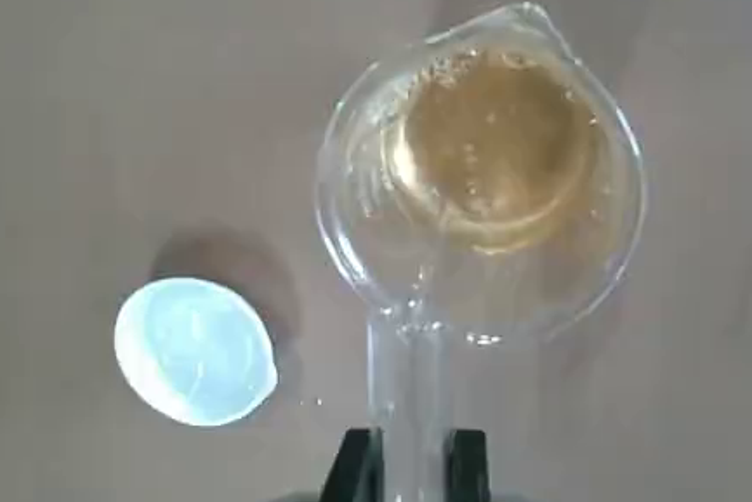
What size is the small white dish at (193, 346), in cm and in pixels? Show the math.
Actual size ≈ 6.5 cm
Opposite edges: (137, 292), (252, 408)
Apparent size = √((252 − 137)² + (408 − 292)²) = 163 px
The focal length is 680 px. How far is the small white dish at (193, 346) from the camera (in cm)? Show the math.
Distance from the camera = focal length × actual size ÷ apparent size = 680 × 6.5 ÷ 163 = 27.1 cm
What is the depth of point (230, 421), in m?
0.281
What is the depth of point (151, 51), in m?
0.254
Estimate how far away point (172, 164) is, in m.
0.268
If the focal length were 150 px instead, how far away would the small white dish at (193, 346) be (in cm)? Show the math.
Distance from the camera = focal length × actual size ÷ apparent size = 150 × 6.5 ÷ 163 = 6.0 cm
